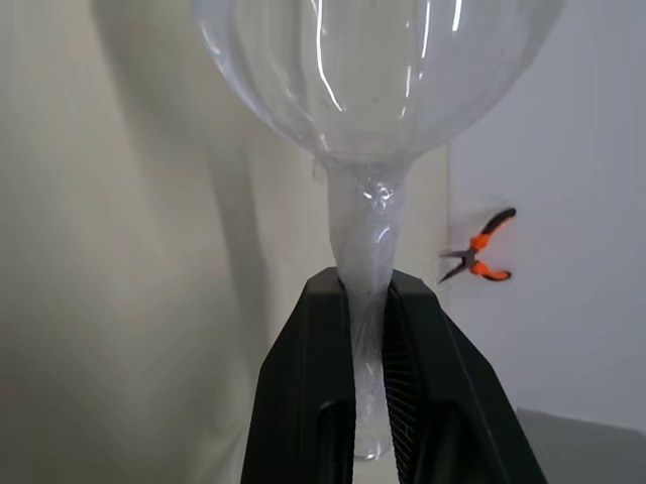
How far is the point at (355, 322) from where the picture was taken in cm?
8.1

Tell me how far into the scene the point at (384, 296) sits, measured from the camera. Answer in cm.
8.1

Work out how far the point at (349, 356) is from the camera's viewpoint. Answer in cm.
6.4

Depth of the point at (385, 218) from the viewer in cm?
7.8

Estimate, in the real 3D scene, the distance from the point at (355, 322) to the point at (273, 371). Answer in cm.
2.3

